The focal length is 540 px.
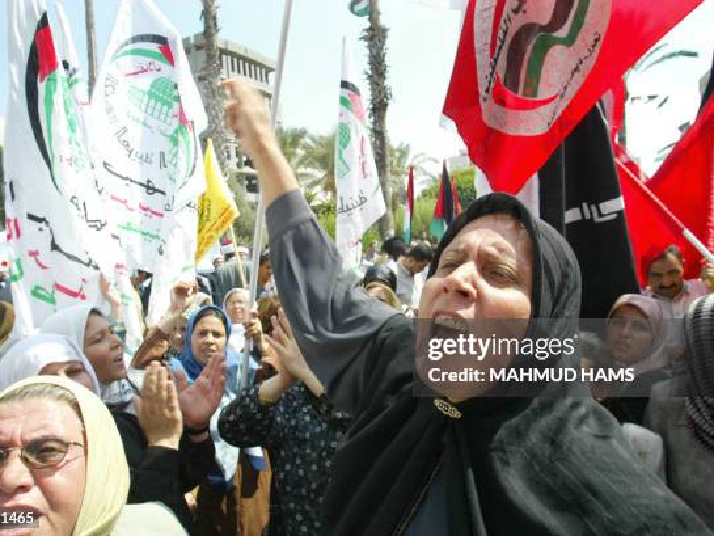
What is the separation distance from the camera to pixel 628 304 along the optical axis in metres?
2.07

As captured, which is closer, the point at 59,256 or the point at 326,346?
the point at 326,346

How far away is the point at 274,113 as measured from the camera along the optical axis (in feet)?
7.11

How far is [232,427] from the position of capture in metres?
2.18

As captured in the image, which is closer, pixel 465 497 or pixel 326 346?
pixel 465 497

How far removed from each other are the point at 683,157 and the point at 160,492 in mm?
3511

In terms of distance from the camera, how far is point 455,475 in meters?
1.12

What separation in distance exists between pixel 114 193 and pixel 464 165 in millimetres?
62655

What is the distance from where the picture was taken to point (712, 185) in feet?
10.9

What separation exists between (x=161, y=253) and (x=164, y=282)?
0.21 metres

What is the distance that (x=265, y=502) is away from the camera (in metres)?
2.54

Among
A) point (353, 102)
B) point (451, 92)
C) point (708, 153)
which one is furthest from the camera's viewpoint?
point (353, 102)

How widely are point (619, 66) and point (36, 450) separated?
2.26 meters

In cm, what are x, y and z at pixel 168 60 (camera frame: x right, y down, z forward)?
(-147, -161, 414)

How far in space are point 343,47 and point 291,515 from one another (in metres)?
5.67

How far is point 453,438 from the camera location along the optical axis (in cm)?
117

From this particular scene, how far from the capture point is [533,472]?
1070 millimetres

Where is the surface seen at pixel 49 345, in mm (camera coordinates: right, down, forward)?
(-1170, 294, 2010)

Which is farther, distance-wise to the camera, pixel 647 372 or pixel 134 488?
pixel 647 372

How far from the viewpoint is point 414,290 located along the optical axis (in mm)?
6466

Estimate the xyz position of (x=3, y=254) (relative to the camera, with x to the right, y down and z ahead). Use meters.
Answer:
(-3.93, -0.15, 5.87)

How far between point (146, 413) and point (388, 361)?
100cm

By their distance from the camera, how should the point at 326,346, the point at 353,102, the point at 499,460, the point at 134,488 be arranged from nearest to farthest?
the point at 499,460 → the point at 326,346 → the point at 134,488 → the point at 353,102
